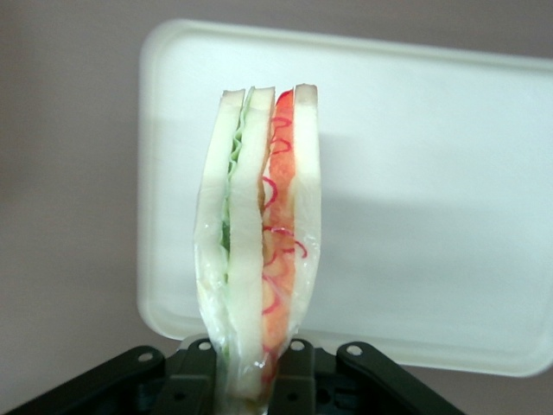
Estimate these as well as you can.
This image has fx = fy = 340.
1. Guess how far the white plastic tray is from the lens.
Maybe 273 millimeters.
